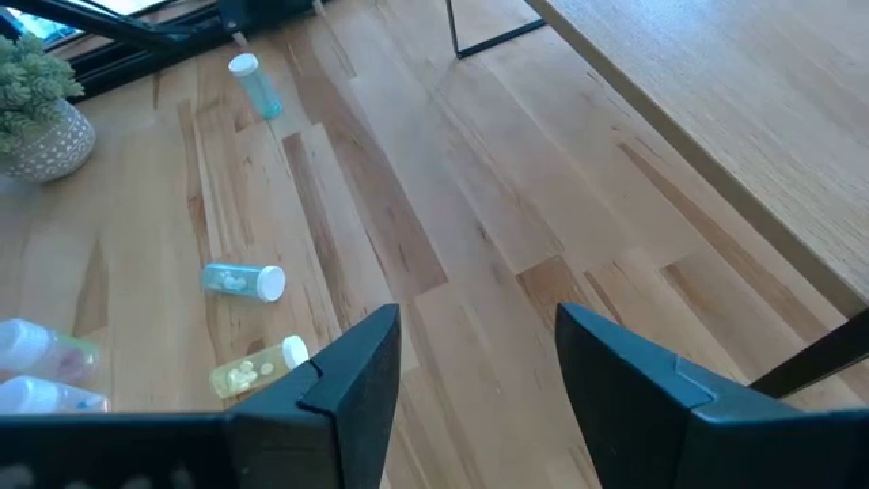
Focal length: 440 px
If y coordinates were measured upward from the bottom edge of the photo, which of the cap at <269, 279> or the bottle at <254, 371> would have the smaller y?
The bottle
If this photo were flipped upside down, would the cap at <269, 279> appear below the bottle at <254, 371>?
Yes
